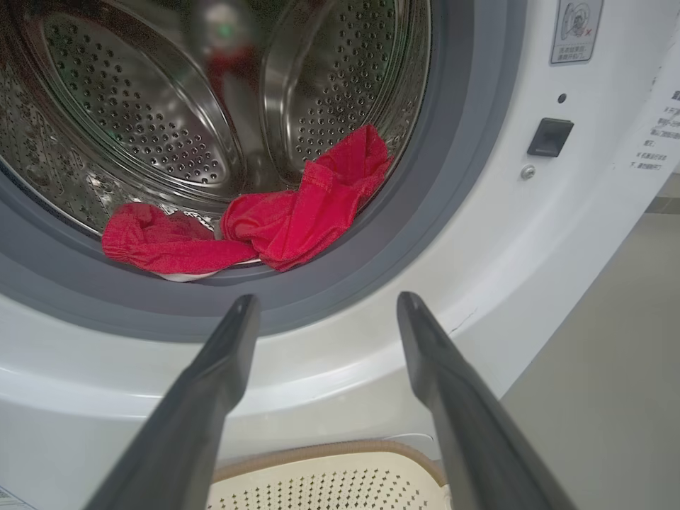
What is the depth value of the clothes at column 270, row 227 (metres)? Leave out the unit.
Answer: 0.276
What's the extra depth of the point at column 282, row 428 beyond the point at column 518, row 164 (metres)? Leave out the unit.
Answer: 0.125
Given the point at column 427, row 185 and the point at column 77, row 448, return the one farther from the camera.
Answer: point at column 77, row 448
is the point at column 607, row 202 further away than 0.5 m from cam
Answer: No.
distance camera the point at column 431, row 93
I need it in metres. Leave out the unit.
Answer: 0.195
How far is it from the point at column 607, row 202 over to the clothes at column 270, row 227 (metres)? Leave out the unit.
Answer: 0.230
